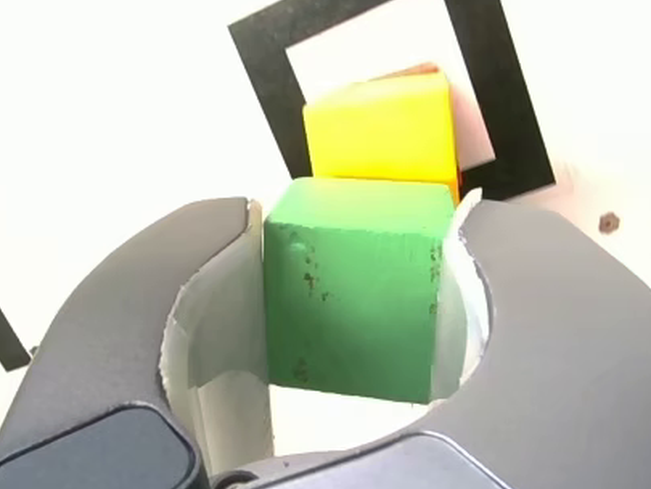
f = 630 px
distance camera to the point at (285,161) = 26.5 cm
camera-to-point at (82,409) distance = 7.1 cm
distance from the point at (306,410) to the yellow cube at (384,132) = 17.1 cm
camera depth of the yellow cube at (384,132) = 17.7 cm
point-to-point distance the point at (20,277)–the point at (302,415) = 15.7 cm
